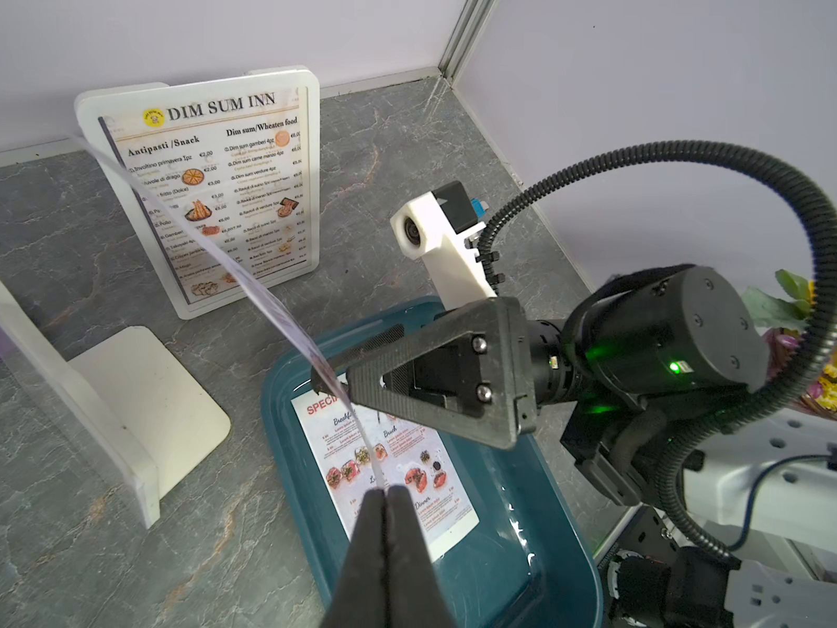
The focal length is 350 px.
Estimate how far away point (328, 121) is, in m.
0.555
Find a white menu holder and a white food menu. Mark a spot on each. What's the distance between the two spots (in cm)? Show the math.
White menu holder: at (142, 422), depth ~ 34.7 cm
White food menu: at (410, 454), depth ~ 40.8 cm
Gap in the image plane ~ 27.6 cm
Depth gap = 40.8 - 34.7 = 6.1 cm
Straight-line distance = sqrt(gap in the image plane**2 + depth gap**2) = sqrt(27.6**2 + 6.1**2) = 28.3 cm
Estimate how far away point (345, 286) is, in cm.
46.5
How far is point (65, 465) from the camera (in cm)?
32.1
